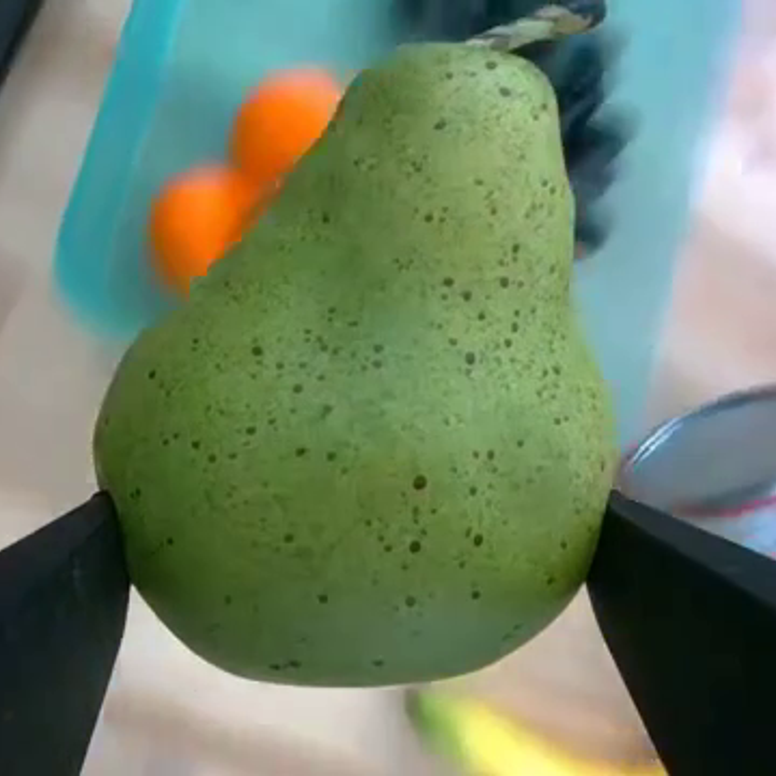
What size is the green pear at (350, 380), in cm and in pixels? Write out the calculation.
Actual span: about 7.7 cm
Edge pixels: (335, 110), (367, 686)
Apparent span = sqrt((367 - 335)^2 + (686 - 110)^2) = 577 px
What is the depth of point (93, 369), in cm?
25.8
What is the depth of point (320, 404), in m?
0.09
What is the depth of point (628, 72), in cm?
29.6
